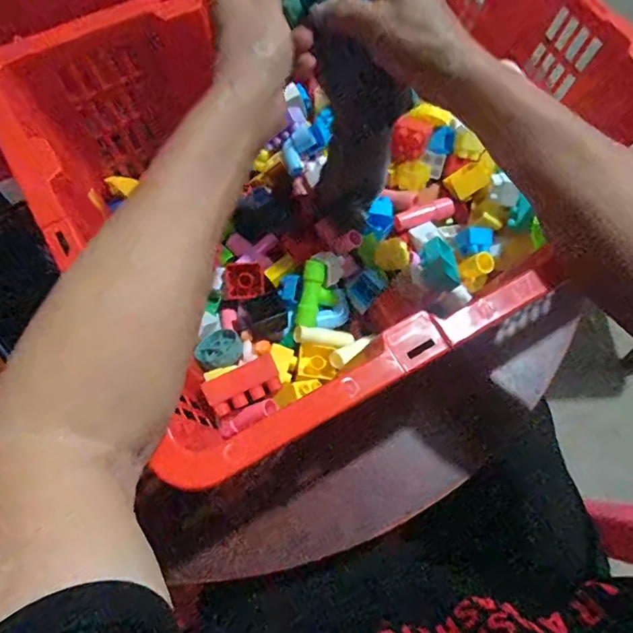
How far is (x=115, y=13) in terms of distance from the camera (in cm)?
38.3

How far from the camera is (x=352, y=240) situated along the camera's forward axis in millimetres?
421

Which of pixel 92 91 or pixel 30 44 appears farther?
pixel 92 91

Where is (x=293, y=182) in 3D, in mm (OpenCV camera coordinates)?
(-22, -132, 477)

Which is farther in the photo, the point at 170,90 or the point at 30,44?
the point at 170,90

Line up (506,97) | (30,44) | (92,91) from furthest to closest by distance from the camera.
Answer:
(92,91) → (30,44) → (506,97)

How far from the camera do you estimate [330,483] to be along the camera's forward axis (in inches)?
15.99

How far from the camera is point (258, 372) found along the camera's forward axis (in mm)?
374

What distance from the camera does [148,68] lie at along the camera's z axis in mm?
416

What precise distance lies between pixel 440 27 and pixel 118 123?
0.952 ft

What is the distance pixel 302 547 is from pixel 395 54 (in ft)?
1.18

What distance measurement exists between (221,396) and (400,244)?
20.1 cm

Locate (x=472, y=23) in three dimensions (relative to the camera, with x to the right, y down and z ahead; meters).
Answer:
(0.166, -0.312, 0.518)

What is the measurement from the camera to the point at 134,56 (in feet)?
1.33

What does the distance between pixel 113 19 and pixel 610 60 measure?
408 mm

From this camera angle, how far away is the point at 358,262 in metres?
0.45

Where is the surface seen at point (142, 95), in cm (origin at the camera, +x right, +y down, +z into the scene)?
(-15.4, -19.5, 42.9)

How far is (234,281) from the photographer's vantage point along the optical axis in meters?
0.43

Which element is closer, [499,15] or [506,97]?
[506,97]

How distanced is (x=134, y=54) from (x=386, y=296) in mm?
294

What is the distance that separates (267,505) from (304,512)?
1.23 inches

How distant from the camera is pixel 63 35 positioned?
0.37 m

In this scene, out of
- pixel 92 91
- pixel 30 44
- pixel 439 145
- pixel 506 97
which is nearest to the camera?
pixel 506 97
